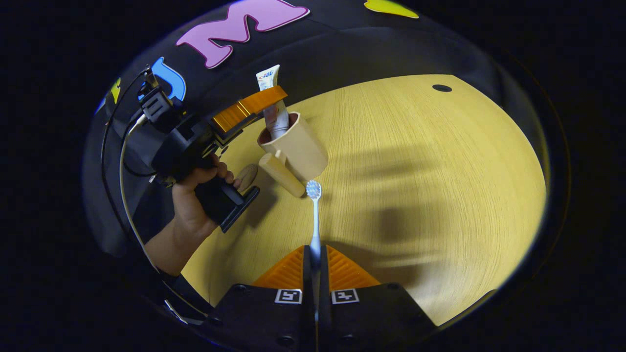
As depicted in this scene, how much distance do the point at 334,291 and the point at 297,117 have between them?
0.240m

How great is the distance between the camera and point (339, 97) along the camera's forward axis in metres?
0.395

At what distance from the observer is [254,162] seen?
40.8 cm

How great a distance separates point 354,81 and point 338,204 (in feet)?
1.435

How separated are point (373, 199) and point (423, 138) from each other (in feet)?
0.458

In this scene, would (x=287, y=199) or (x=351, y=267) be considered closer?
(x=351, y=267)

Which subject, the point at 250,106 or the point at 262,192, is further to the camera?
the point at 262,192

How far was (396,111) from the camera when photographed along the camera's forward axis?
0.252 m

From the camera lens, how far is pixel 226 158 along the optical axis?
560 mm

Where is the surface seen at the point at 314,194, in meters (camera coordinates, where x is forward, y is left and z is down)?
(0.173, -0.001, 0.019)

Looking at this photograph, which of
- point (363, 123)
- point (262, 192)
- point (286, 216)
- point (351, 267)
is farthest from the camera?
point (262, 192)

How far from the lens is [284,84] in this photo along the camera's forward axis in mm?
413

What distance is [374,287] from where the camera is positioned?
62 millimetres

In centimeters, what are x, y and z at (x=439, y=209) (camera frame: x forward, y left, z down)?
(13.3, -14.3, 3.7)

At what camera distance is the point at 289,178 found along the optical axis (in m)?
0.204

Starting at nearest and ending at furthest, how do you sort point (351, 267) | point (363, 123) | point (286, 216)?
point (351, 267), point (286, 216), point (363, 123)

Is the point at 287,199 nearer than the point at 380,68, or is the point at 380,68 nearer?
the point at 287,199

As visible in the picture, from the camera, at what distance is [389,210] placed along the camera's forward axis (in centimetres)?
16.7

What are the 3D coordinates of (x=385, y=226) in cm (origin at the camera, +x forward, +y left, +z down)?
(15.9, -8.2, 6.0)

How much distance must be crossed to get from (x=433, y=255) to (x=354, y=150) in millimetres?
210

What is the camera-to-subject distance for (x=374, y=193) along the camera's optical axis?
7.46 inches

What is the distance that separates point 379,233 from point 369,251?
25 millimetres

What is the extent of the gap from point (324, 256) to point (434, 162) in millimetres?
189
